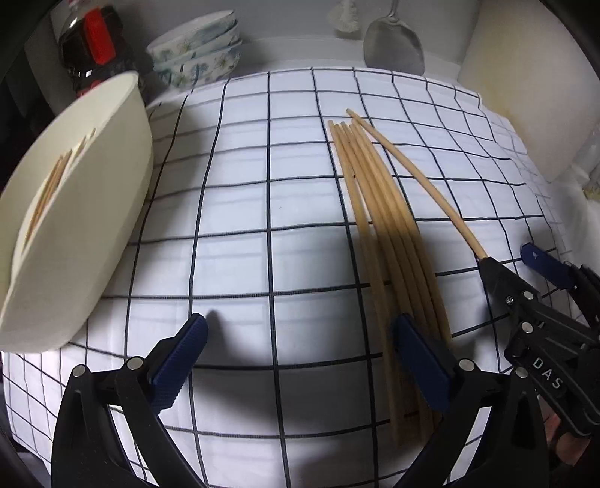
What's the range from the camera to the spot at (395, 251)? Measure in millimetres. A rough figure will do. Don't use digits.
one hundred twenty-eight millimetres
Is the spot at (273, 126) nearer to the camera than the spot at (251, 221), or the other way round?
the spot at (251, 221)
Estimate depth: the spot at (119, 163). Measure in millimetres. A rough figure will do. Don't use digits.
ninety-five millimetres
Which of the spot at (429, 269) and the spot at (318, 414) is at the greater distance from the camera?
the spot at (429, 269)
